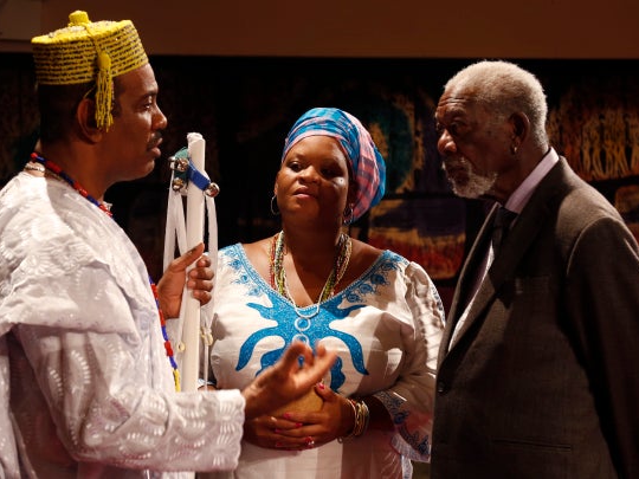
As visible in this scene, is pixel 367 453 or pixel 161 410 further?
pixel 367 453

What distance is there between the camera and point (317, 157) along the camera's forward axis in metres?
2.49

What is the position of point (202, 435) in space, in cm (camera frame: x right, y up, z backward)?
(-19, -32, -154)

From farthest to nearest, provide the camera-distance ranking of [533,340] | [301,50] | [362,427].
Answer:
[301,50], [362,427], [533,340]

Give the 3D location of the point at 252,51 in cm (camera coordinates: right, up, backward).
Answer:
(-34, 95, -476)

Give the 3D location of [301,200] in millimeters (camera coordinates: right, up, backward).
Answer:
(-48, 101, -2446)

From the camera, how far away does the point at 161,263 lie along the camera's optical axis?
506 centimetres

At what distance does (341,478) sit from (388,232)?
2.65m

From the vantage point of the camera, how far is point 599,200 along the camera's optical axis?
1886 mm

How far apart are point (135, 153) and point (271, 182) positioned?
129 inches

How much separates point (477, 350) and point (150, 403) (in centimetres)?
75

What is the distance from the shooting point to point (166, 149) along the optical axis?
16.4ft

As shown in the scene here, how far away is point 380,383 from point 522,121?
2.57 feet

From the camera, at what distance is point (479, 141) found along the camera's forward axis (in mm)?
2098

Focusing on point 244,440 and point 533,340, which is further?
point 244,440

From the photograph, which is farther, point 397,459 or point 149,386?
point 397,459

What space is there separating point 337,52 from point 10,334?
341 centimetres

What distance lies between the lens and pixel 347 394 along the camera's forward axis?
2.41 meters

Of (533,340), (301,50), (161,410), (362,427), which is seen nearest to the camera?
(161,410)

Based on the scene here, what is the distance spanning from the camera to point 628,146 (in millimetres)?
4785

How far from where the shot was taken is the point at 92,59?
163cm

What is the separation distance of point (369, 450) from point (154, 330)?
98 centimetres

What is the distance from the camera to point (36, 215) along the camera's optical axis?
155 cm
